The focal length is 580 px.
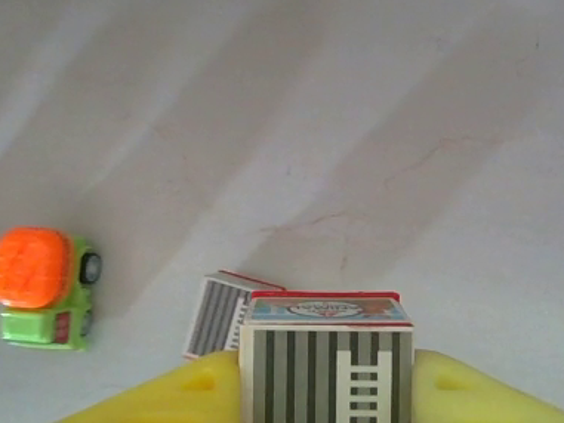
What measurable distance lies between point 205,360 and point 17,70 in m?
0.224

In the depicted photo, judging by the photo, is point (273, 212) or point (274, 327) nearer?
point (274, 327)

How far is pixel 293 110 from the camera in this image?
0.243 metres

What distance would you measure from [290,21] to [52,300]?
0.147 metres

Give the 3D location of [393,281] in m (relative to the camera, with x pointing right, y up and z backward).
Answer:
(0.044, -0.028, -0.231)

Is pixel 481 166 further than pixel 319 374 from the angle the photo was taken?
Yes

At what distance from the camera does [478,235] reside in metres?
0.227

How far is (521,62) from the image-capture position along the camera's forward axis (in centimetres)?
22.9

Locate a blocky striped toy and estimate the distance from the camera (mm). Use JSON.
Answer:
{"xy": [326, 414], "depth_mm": 84}

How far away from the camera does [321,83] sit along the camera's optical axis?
0.242 m

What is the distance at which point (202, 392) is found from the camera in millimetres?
80

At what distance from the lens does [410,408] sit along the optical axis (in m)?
0.073

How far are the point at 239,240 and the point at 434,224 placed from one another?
0.080 m

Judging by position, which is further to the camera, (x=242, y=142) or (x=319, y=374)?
(x=242, y=142)

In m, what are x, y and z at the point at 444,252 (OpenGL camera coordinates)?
(0.065, -0.016, -0.228)

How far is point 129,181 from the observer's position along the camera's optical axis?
25.2cm

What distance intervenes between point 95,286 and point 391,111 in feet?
0.471

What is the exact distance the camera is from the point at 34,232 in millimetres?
220
